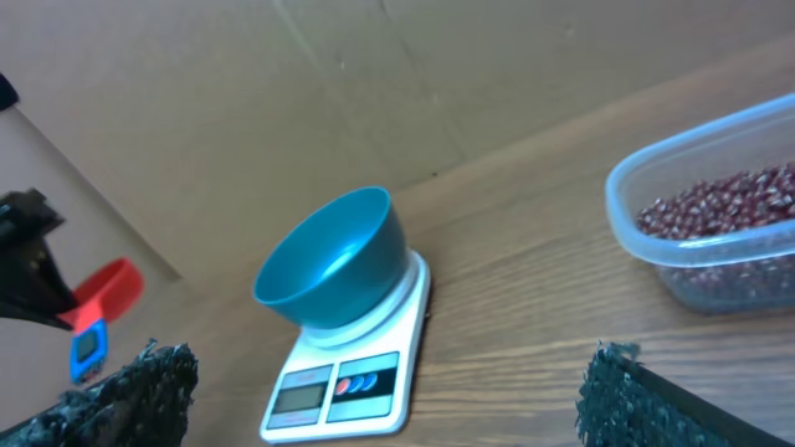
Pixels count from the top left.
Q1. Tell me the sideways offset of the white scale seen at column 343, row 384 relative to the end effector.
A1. 45 mm left

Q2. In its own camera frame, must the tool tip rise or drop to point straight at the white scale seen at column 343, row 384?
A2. down

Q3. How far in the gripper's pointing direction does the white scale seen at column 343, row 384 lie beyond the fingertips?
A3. approximately 188 mm

